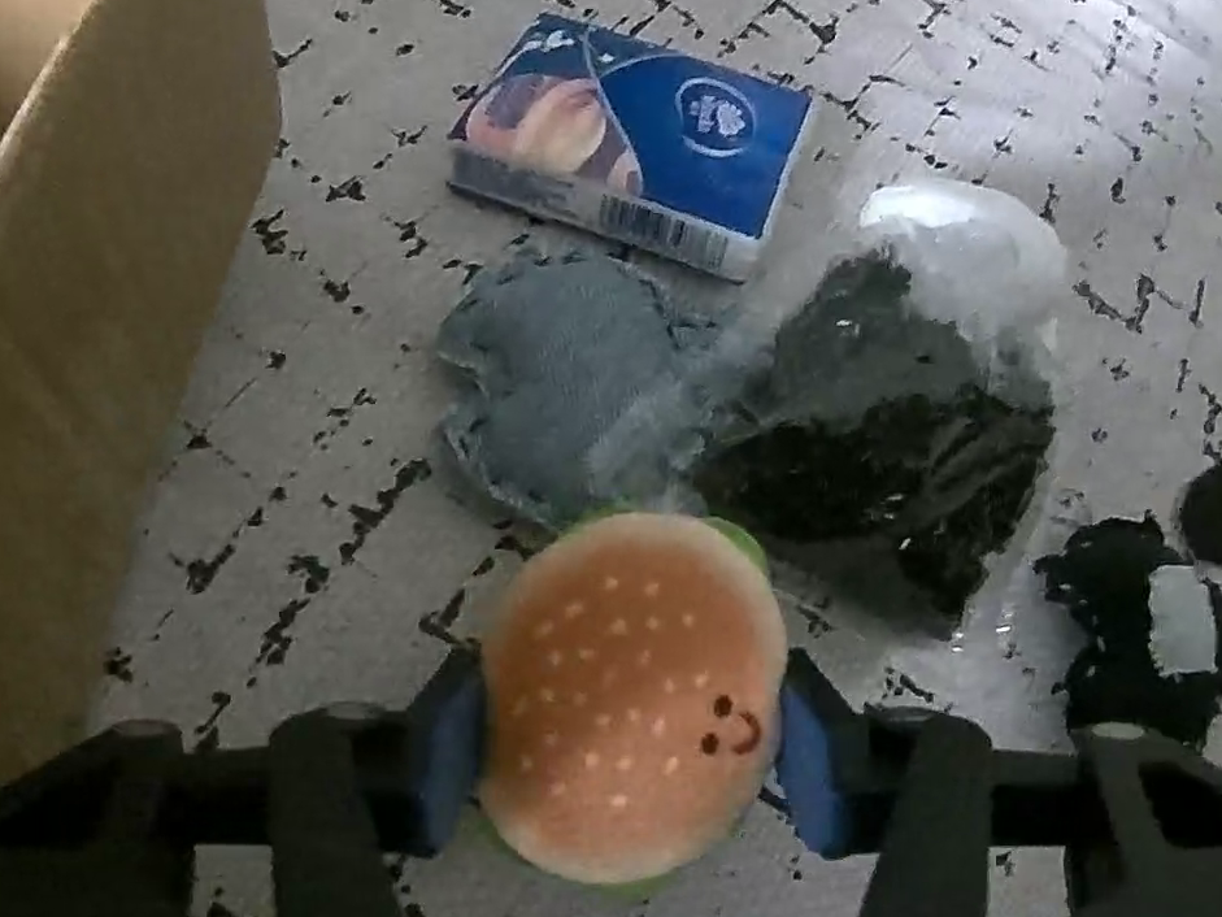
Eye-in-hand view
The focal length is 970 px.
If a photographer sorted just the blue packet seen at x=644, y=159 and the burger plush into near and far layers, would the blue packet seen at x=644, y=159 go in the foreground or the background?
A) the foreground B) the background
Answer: B
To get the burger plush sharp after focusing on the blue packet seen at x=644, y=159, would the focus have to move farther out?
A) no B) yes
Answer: A
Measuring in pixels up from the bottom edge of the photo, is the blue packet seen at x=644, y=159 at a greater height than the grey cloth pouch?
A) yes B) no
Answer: A
